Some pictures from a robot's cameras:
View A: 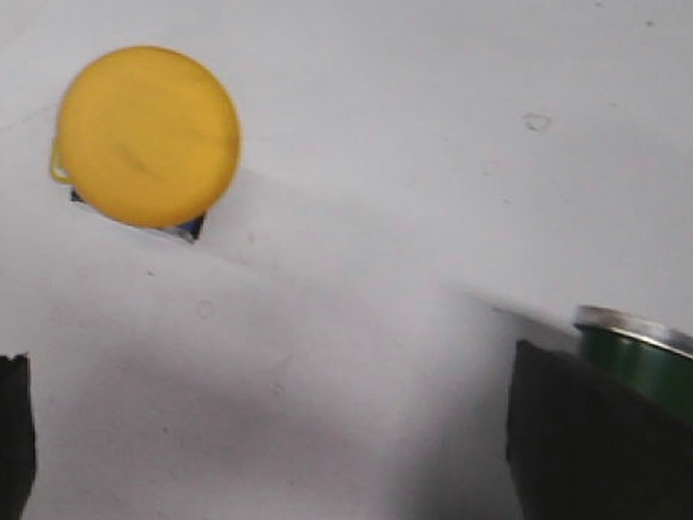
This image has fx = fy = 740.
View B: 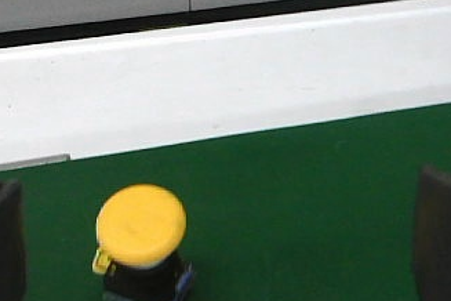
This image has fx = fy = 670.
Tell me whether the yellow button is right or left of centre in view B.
Left
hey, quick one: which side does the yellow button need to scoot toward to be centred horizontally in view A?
Right
